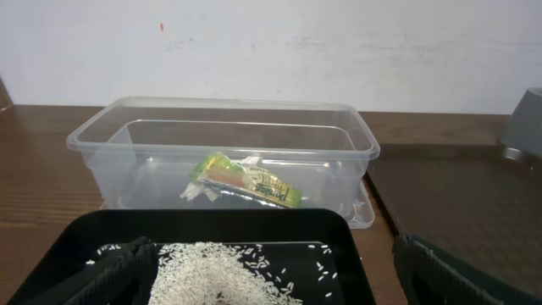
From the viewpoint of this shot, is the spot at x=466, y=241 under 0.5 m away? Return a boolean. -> True
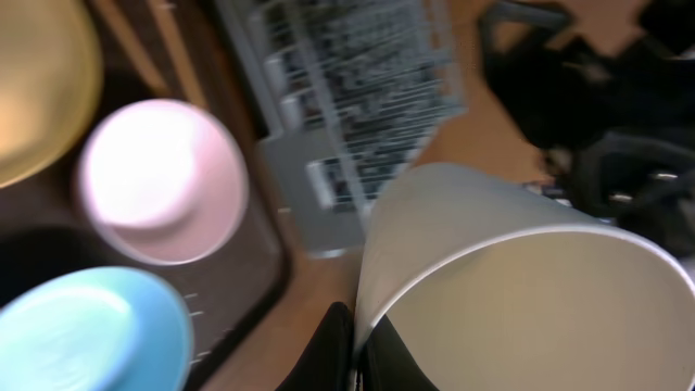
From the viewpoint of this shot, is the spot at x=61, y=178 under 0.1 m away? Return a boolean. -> False
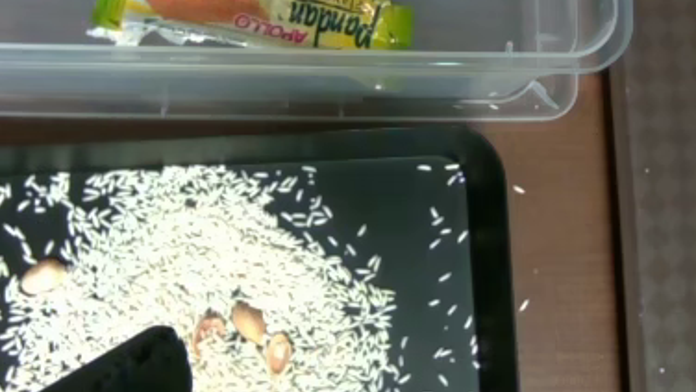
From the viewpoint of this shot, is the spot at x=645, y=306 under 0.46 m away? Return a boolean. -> True
